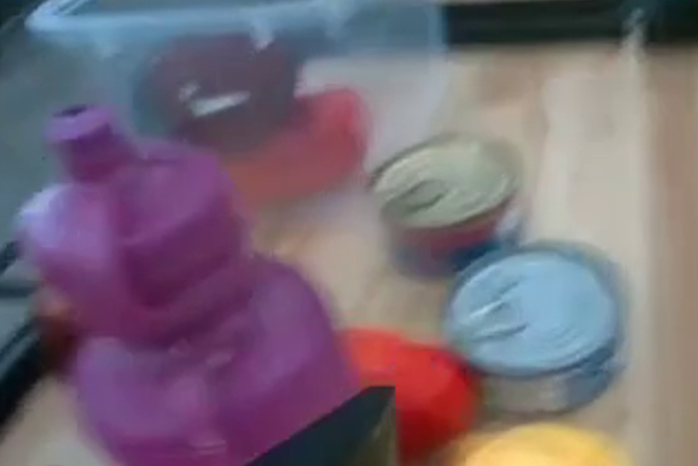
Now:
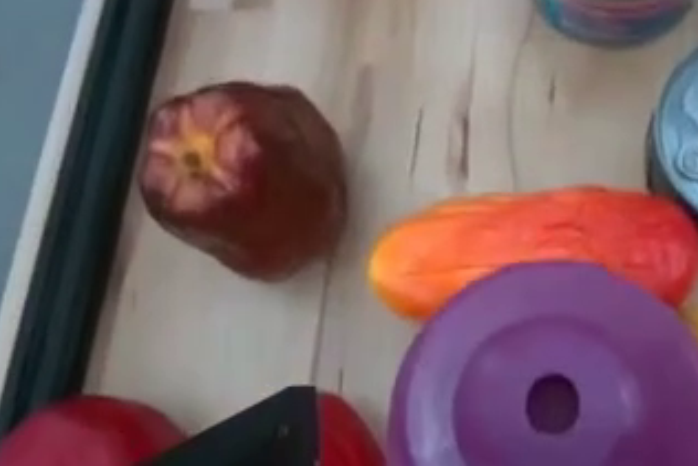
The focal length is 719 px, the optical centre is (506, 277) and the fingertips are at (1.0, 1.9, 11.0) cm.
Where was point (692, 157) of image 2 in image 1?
[474, 322]
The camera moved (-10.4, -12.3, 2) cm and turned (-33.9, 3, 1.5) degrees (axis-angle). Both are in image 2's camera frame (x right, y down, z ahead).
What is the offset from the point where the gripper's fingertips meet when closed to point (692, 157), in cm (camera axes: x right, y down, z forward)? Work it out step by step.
Same point in image 1: (474, 322)
Lens distortion: small
Corrected for the turn = (474, 322) rotated by (33.9, -3, -1.5) degrees = (422, -143)
Disparity in y = -143 − 157 = -300 px
Pixels from centre = -143 − 277 = -420 px
Depth = (focal length × move down − pixels from centre × move ahead) ÷ disparity = (719 × (-12.3) − (-420) × 2) ÷ (-300) = (-8843.7 − (-840)) ÷ (-300) = -8003.7 ÷ (-300) = 26.7 cm
Right of the camera = (x − centre x) × depth ÷ focal length = (692 − 506) × 26.7 ÷ 719 = 6.9 cm
Down from the camera = (y − centre y) × depth ÷ focal length = (157 − 277) × 26.7 ÷ 719 = -4.5 cm
From the fingertips = (right, down, depth) − fingertips = (6.9, -4.5, 26.7) − (1.0, 1.9, 11.0) = (5.9, -6.4, 15.7) cm
Would the fingertips close on that exact spot? no
